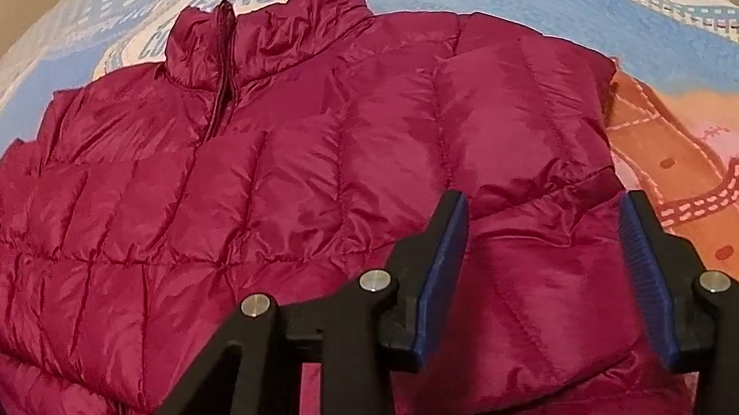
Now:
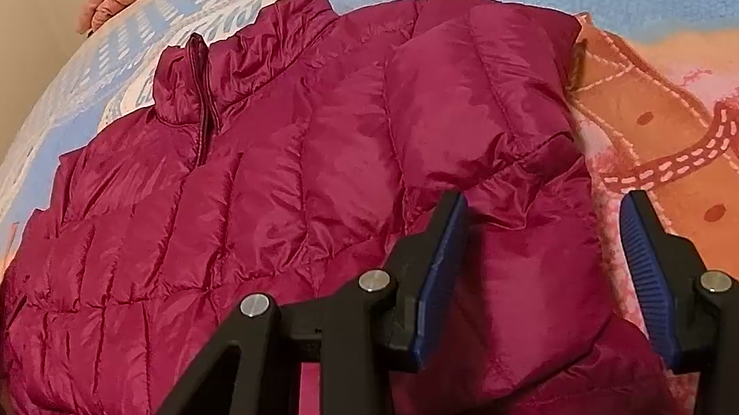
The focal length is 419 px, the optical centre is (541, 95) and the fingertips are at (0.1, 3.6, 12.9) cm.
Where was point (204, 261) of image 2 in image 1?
[222, 235]
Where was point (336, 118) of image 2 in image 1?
[380, 116]
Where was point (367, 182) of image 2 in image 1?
[414, 184]
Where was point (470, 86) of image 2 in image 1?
[528, 110]
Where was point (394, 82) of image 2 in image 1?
[447, 93]
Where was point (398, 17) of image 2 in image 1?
[440, 29]
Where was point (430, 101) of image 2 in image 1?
[488, 118]
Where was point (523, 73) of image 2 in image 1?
[576, 107]
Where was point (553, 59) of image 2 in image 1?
[597, 97]
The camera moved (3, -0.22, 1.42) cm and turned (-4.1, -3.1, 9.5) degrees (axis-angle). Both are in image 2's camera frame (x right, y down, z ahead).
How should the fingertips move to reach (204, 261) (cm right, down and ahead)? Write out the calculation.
Same point in image 1: (222, 235)
Lens distortion: too large to triangulate
Depth by eye ≈ 12.5 cm
Right of the camera ≈ -14.5 cm
Down from the camera ≈ 7.1 cm
From the fingertips = (right, down, depth) - fingertips = (-14.5, 7.1, 12.5) - (0.1, 3.6, 12.9) = (-14.6, 3.5, -0.4) cm
Between the fingers? no
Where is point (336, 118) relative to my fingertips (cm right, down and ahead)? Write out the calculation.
Same point in image 1: (380, 116)
Lens distortion: too large to triangulate
Depth by eye ≈ 17.4 cm
Right of the camera ≈ -9.3 cm
Down from the camera ≈ 1.0 cm
From the fingertips = (right, down, depth) - fingertips = (-9.3, 1.0, 17.4) - (0.1, 3.6, 12.9) = (-9.4, -2.6, 4.5) cm
Between the fingers? no
